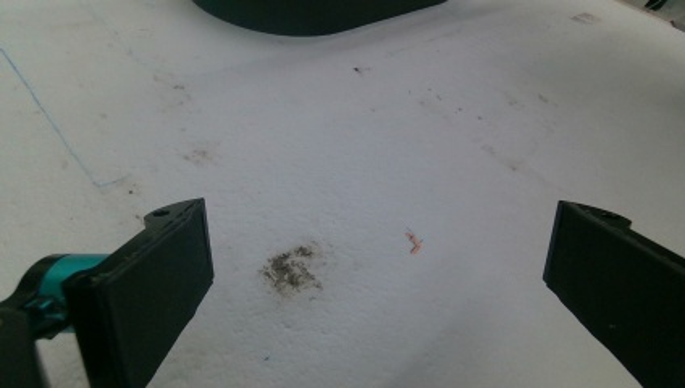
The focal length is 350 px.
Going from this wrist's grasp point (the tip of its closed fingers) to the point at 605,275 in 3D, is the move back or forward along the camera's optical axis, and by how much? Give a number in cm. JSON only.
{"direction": "back", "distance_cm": 3.4}

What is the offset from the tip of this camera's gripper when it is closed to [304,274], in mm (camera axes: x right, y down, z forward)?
(-25, 25, 25)

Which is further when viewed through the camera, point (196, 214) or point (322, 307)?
point (322, 307)

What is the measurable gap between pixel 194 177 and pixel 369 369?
108mm

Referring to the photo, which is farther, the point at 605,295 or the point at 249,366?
the point at 249,366

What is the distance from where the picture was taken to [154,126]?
17.2cm

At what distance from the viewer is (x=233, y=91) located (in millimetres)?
203

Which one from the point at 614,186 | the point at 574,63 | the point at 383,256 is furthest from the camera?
the point at 574,63

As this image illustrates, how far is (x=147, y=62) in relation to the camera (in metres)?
0.20

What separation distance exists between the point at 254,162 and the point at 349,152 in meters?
0.05

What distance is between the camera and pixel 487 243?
166mm

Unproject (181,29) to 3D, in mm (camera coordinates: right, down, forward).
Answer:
(-108, -110, 235)

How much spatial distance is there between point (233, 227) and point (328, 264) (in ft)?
0.14

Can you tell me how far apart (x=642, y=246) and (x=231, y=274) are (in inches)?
4.76

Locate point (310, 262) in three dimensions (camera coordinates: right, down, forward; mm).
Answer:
(-12, 28, 141)

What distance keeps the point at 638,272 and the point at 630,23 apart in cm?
58.3

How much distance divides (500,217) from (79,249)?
184 mm

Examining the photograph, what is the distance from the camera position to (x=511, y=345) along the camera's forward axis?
0.14 metres

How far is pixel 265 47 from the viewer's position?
0.24 m

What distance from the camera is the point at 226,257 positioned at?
136mm

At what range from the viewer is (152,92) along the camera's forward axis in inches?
7.43

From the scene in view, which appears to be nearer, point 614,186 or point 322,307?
point 322,307

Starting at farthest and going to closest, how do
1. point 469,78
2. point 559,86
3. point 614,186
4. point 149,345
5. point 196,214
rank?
point 559,86 → point 469,78 → point 614,186 → point 196,214 → point 149,345

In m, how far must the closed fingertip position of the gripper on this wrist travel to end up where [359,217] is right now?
0.05

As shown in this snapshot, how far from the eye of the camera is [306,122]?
19.7cm

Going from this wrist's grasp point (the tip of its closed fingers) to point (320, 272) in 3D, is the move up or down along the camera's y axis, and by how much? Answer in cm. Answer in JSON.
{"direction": "down", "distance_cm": 2.5}

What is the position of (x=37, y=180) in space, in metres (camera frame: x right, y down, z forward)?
(-0.123, -0.005, 0.141)
